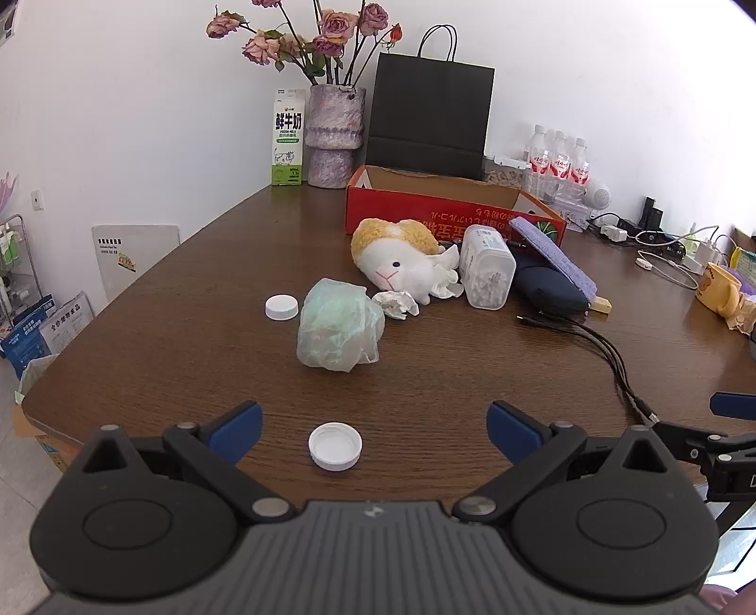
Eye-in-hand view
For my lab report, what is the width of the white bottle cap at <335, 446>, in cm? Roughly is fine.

About 3 centimetres

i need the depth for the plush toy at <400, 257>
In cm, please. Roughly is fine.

About 33 centimetres

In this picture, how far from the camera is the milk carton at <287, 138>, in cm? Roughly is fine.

About 71 centimetres

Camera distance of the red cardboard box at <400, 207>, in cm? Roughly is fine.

About 47 centimetres

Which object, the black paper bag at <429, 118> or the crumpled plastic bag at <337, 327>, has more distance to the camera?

The black paper bag

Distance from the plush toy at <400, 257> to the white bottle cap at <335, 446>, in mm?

About 192 millimetres

